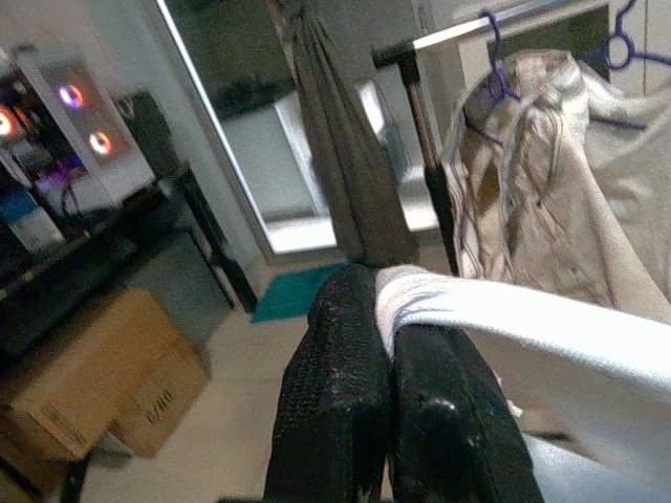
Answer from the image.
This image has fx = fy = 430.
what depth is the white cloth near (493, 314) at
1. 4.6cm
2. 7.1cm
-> 2.
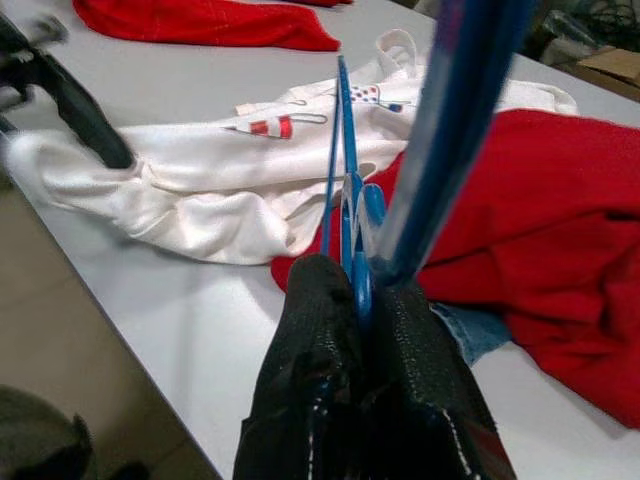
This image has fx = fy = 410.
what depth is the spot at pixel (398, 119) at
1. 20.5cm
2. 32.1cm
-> 2.
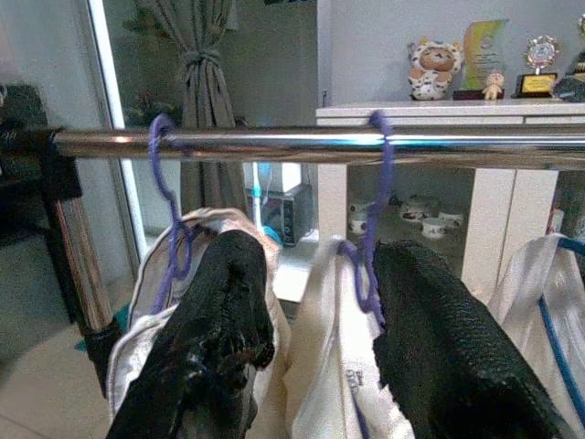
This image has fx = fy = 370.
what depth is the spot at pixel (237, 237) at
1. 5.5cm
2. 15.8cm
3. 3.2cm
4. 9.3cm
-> 4.
